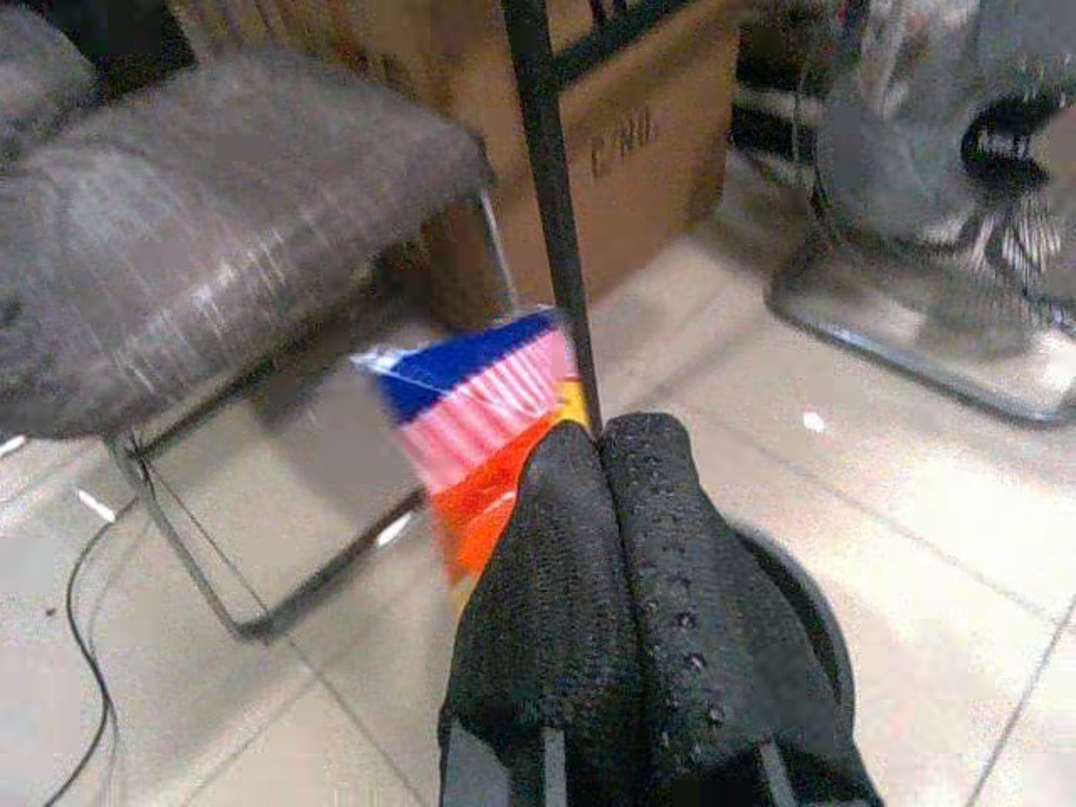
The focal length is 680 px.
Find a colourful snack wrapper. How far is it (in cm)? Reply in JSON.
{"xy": [479, 421], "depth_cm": 11.5}
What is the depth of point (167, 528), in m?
0.637
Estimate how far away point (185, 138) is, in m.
0.694
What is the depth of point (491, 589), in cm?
6.8
